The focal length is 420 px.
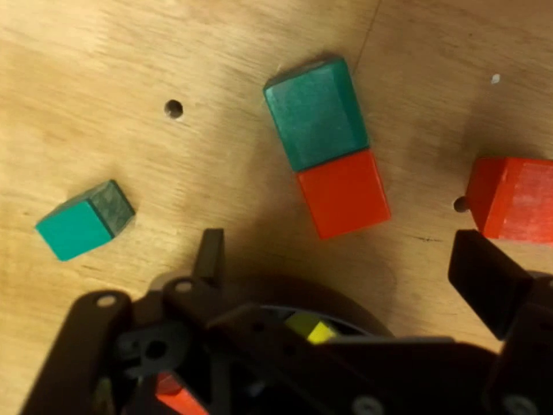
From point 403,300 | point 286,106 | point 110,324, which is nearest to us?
point 110,324

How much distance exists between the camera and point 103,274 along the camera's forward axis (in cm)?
25.3

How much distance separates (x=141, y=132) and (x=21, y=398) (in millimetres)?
221

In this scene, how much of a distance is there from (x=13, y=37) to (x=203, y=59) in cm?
9.3

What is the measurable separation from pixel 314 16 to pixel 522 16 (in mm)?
92

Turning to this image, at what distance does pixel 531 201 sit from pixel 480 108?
51 mm

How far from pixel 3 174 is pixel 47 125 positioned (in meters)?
0.04

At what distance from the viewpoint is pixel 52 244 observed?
208 millimetres

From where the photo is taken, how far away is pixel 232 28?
0.20 m

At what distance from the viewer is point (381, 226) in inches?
9.24

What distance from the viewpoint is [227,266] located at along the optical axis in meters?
0.25

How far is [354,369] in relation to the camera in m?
0.08

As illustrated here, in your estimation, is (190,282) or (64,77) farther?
(64,77)

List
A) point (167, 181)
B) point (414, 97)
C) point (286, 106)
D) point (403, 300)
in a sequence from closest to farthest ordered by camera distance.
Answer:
1. point (286, 106)
2. point (414, 97)
3. point (167, 181)
4. point (403, 300)

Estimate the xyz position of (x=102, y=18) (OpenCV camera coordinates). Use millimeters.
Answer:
(-83, -89, 199)

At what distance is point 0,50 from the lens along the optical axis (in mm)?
206

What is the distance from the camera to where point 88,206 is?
0.20 m

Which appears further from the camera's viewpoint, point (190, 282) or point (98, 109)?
point (98, 109)

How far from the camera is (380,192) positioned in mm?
198

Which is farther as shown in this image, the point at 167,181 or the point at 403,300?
the point at 403,300

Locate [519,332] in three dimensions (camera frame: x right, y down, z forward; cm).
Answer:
(5.1, 2.6, 9.0)

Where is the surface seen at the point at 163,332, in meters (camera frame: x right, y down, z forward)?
(-0.030, 0.033, 0.110)

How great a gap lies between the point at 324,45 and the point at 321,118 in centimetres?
4.0
